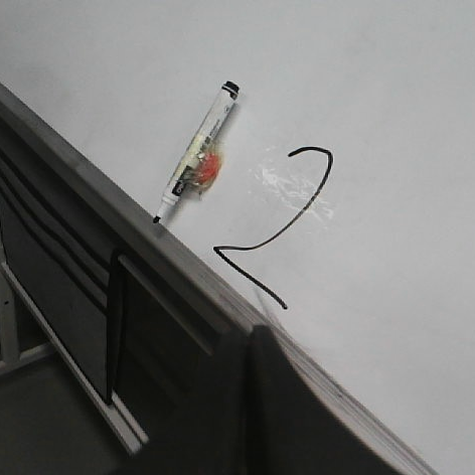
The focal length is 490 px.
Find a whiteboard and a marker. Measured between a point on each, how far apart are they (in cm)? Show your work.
Whiteboard: pixel (422, 276), depth ≈ 32.2 cm
Marker: pixel (202, 140), depth ≈ 42.3 cm
Offset in the image plane ≈ 18.7 cm
Depth offset = 42.3 − 32.2 = 10.1 cm
Straight-line distance = √(offset in the image plane² + depth offset²) = √(18.7² + 10.1²) = 21.3 cm
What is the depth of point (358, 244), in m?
0.351
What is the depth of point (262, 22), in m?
0.447
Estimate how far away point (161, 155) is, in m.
0.476
